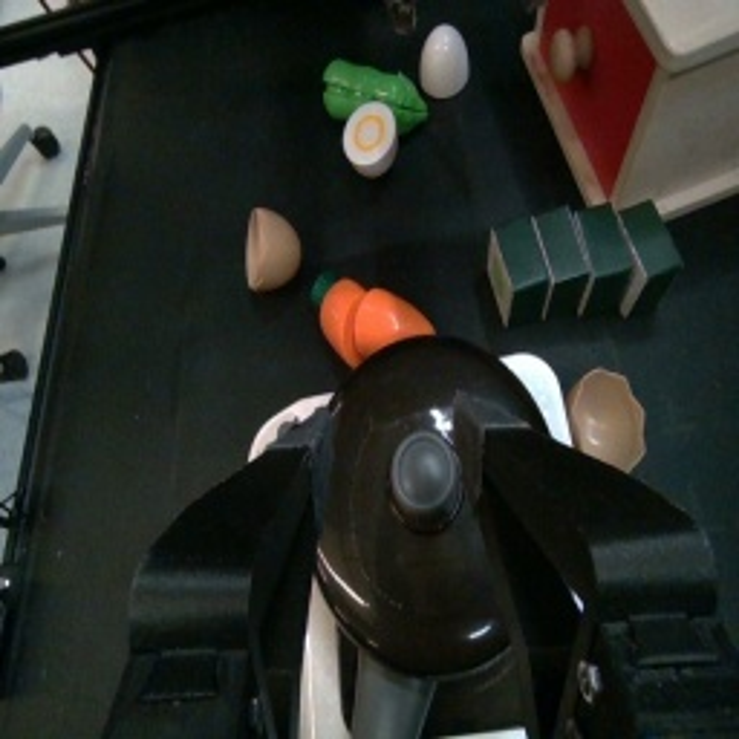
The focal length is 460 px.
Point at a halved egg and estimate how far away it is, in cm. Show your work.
Pixel: (373, 140)
Edge pixels: (344, 140), (396, 140)
Span in pixels = 396 - 344 = 52 px
Physical span ~ 3.9 cm
Distance from the camera = focal length * physical span / span in pixels = 460 * 3.9 / 52 = 34.5 cm
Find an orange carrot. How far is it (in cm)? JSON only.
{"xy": [370, 313], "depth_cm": 27.4}
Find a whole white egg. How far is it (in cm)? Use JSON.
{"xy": [445, 59], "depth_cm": 34.4}
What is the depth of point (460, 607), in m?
0.180
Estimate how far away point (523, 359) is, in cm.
25.3
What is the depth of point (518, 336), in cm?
28.9
